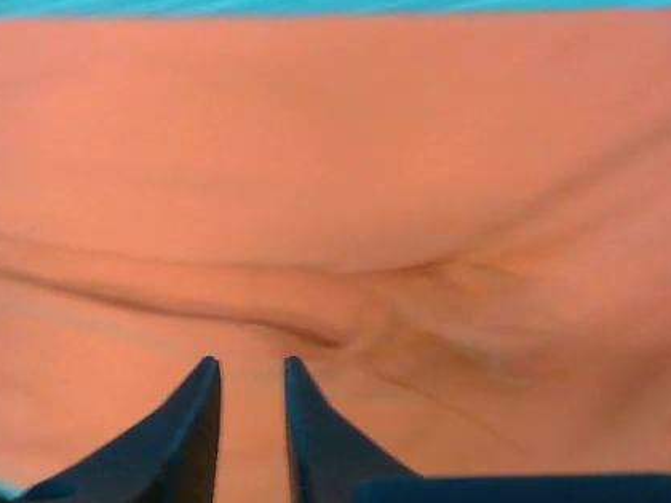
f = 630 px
Q1. So which is further, the surface at column 178, row 133 or the surface at column 496, row 307?
A1. surface at column 178, row 133

Q2. How far is the surface at column 134, row 178 from me, looking through this camera, in centimeters? Number only.
A2. 26.7

Q3. Give me the range from the camera to the surface at column 366, row 441. I need it in centimeters. Number only.
A3. 9.5

Q4. Estimate how far from the lens the surface at column 489, row 471 is. I need it in centimeters. Number only.
A4. 21.2

Q5. Give the depth of the surface at column 19, row 150 relative to the camera. I need it in centimeters. Number only.
A5. 28.9

Q6. If I'm looking through this camera, how far away is the surface at column 547, row 203, in centimeters? Number only.
A6. 21.5

Q7. I'm wondering how far the surface at column 366, row 441 is from the surface at column 19, row 150. I need it in centimeters. Number only.
A7. 26.0

